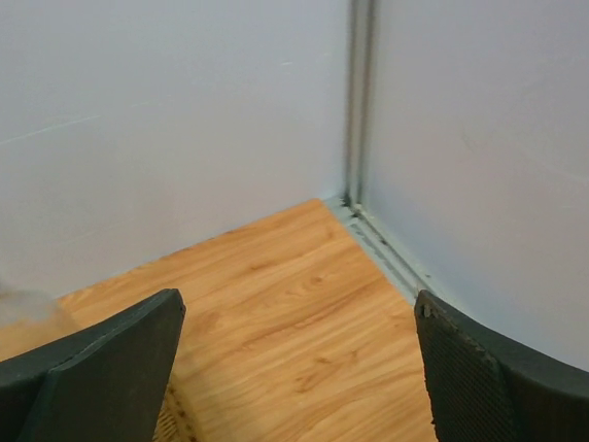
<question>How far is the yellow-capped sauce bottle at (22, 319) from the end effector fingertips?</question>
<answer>28.2 cm.</answer>
